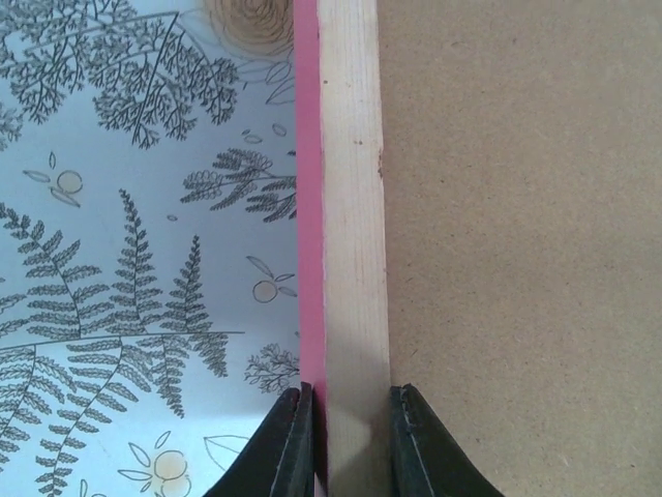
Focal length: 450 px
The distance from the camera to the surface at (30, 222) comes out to 14 cm.
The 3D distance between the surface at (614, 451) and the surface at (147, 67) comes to 20 cm.
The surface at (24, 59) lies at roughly 14 cm from the camera.
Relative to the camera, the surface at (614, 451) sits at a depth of 14 cm.
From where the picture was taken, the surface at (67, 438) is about 15 cm away.
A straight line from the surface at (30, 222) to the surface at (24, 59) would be 5 cm long.
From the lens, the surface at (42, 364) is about 14 cm away.
